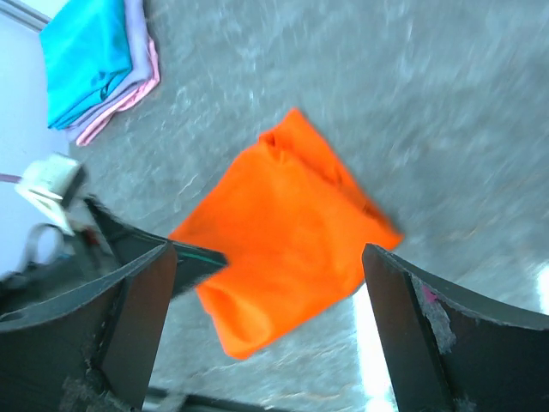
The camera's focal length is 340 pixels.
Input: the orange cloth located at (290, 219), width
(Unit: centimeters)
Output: about 21.4 centimeters
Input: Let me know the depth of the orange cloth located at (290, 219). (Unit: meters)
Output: about 0.357 meters
